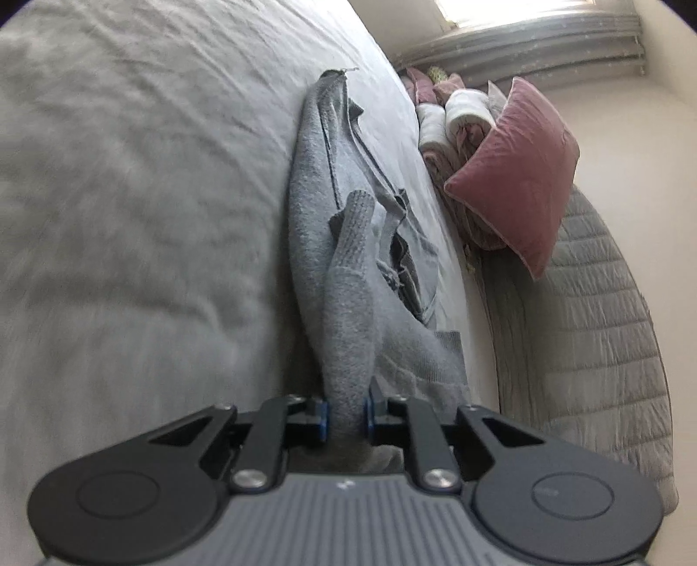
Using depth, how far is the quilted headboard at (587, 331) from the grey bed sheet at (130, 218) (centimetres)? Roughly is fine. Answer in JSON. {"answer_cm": 114}
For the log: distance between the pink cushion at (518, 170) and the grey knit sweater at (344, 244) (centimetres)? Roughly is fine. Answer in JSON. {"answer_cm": 83}
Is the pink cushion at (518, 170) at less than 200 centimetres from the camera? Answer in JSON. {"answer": true}
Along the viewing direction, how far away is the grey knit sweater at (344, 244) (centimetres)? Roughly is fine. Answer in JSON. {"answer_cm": 17}
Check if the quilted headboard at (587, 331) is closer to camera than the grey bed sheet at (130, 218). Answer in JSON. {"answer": false}
